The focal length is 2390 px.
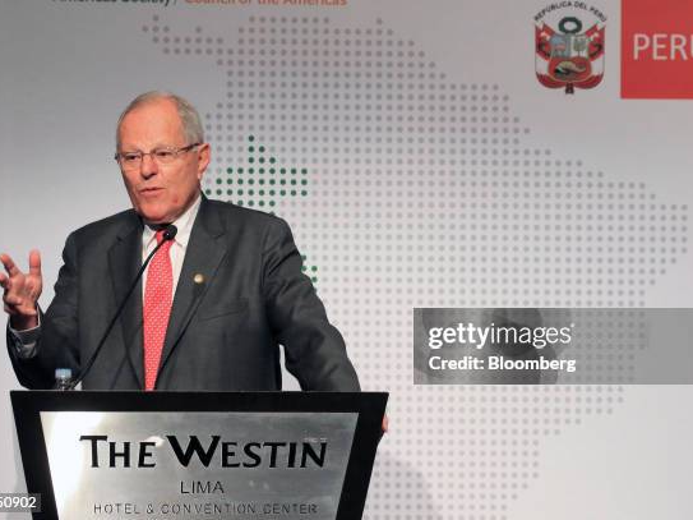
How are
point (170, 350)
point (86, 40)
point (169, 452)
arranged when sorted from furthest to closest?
point (86, 40)
point (170, 350)
point (169, 452)

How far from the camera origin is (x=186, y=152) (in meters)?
6.52

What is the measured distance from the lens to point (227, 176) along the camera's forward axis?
27.3 ft

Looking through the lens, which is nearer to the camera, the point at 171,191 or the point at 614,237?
the point at 171,191

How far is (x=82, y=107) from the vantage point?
27.3 ft

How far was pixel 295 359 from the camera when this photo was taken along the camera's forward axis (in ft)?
20.0

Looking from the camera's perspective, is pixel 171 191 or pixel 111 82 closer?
pixel 171 191

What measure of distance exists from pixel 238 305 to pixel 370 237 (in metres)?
2.12

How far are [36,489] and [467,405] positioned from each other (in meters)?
4.09

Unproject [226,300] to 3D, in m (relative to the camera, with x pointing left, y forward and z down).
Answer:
(0.32, 6.28, 0.11)

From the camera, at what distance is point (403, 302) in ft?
27.5

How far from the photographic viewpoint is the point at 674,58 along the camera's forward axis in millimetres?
8517

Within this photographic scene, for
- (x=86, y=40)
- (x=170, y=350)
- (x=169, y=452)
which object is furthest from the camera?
(x=86, y=40)

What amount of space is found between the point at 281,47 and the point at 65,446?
403 centimetres

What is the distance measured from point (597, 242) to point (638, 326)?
1.10 feet

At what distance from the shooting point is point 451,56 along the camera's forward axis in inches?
330

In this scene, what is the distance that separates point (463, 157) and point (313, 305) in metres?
2.30

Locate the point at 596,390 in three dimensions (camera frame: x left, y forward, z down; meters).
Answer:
(-0.89, 8.49, 0.46)

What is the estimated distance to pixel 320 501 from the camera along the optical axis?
4.60 metres

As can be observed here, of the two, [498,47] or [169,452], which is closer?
[169,452]

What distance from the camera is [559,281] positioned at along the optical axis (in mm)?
8454

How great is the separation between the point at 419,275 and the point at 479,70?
75 cm

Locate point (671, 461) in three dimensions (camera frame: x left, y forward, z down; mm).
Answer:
(-1161, 8517, 719)
